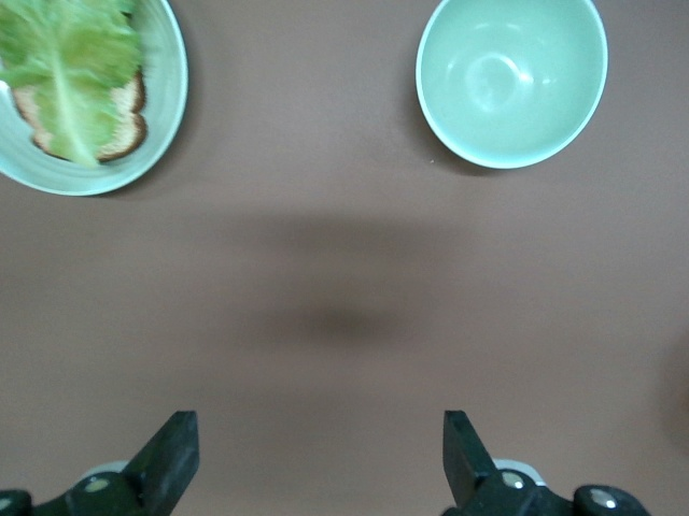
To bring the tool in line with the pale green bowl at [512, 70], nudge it right.
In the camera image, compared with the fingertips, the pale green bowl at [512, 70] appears higher.
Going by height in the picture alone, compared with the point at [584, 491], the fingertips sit higher.
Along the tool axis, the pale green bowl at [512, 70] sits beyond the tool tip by 18 cm.
